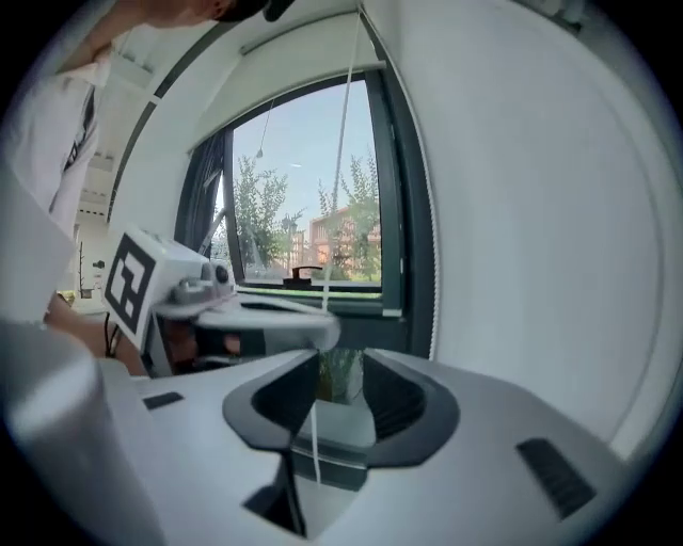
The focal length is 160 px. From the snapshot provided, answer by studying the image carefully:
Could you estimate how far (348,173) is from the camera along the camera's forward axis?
47.2cm

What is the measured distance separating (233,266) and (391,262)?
702 mm

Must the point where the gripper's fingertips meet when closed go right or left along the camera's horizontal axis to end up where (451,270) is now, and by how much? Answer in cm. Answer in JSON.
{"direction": "right", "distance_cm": 13.7}

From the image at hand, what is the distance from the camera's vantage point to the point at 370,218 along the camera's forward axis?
18.91 inches

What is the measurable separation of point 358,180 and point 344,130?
196 millimetres

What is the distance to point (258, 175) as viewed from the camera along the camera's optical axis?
559mm

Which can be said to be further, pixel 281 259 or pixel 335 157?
pixel 281 259

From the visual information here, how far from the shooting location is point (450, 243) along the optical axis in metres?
0.169

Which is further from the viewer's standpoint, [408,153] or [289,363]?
[408,153]

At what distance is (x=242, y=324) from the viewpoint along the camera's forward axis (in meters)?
0.085

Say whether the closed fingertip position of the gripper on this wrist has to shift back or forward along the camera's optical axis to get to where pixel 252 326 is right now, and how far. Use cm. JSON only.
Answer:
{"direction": "back", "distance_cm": 2.0}

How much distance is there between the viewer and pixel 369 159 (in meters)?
0.440

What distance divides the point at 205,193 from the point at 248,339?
2.410 ft

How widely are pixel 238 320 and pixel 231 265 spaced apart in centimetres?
72.7

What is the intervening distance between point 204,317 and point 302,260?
1.628 feet

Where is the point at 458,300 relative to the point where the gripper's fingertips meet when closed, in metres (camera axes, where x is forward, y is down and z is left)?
(0.045, -0.020, -0.134)

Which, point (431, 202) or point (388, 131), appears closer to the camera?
point (431, 202)

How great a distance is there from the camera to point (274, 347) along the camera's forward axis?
3.68 inches

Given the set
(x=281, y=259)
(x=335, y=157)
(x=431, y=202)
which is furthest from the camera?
(x=281, y=259)

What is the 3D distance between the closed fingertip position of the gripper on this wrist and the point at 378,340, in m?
0.206

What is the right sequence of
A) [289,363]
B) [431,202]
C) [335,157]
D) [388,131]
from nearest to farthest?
[289,363] → [431,202] → [388,131] → [335,157]

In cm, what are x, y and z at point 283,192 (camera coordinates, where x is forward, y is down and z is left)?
(54.6, -28.8, 21.6)

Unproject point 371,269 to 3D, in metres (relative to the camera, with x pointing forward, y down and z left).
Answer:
(0.510, -0.002, -0.097)

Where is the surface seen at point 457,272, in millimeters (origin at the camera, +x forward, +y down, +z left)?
(155, 3, -127)

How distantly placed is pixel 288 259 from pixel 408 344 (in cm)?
49.2

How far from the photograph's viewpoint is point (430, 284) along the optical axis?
8.37 inches

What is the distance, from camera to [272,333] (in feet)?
0.299
